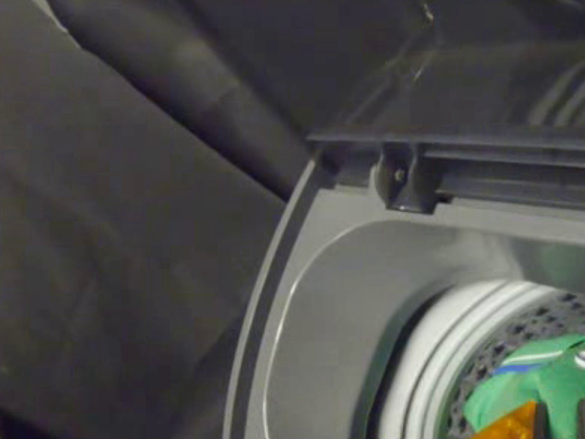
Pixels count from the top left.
<question>Compute the depth of the washing machine at (x=301, y=345) in camera coordinates.
[A] 25.4 centimetres [B] 42.2 centimetres</question>
<answer>[A]</answer>
<question>Please identify which of the spot at (x=483, y=241) and the spot at (x=161, y=308) is nearest the camera.
[A] the spot at (x=483, y=241) [B] the spot at (x=161, y=308)</question>
<answer>[A]</answer>
<question>checking depth order, the spot at (x=468, y=250) or the spot at (x=221, y=158) nearer the camera?
[A] the spot at (x=468, y=250) [B] the spot at (x=221, y=158)</question>
<answer>[A]</answer>
<question>What's the range from the camera to the spot at (x=194, y=62)?
[A] 85.0 centimetres [B] 54.9 centimetres [C] 22.8 centimetres [D] 35.4 centimetres</question>
<answer>[A]</answer>
